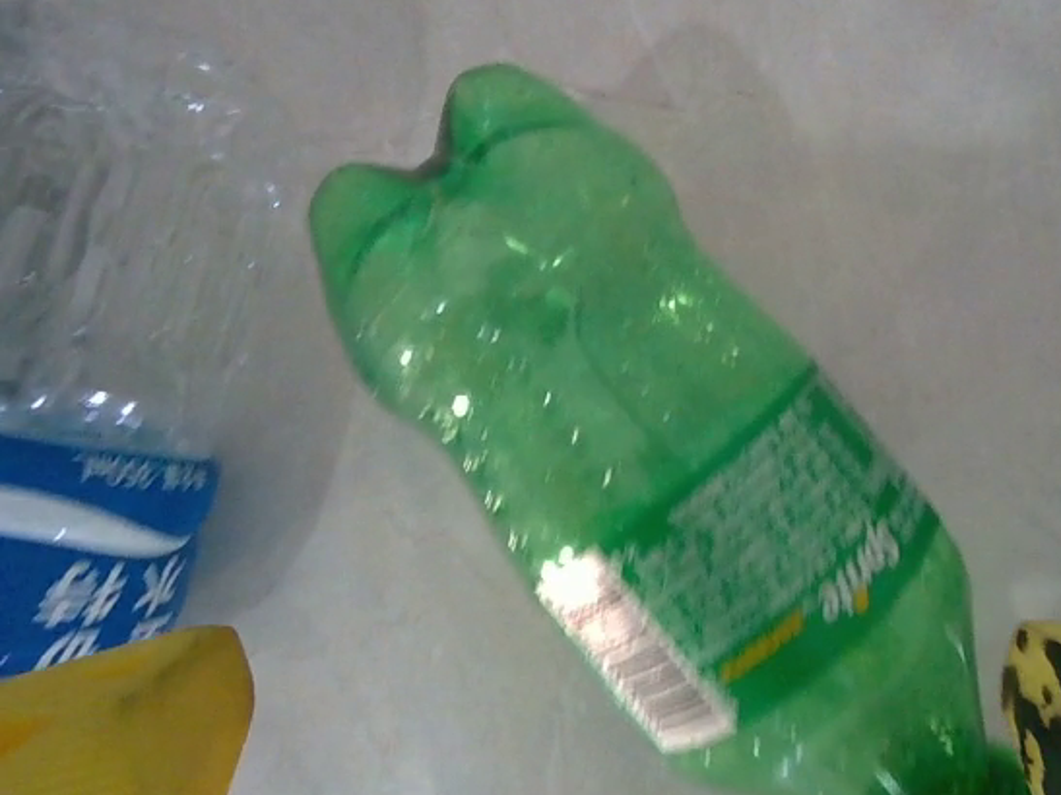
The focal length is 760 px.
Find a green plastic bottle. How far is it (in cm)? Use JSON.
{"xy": [751, 574], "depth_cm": 10.2}
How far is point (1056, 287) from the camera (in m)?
0.156
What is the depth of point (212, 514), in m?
0.172
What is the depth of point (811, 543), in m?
0.103
